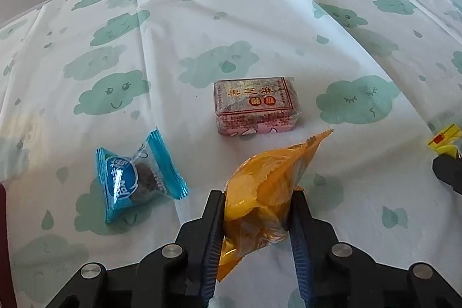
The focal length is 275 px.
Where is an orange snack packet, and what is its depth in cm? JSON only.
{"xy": [266, 187], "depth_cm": 9.7}
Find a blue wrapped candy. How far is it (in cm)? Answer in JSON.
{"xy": [137, 176], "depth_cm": 13.1}
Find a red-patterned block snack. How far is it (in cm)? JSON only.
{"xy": [257, 104], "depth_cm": 16.1}
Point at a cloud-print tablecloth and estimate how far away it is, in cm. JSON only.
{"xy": [348, 40], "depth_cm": 22.9}
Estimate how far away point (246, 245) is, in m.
0.103
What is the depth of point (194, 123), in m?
0.181
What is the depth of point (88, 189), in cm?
14.9
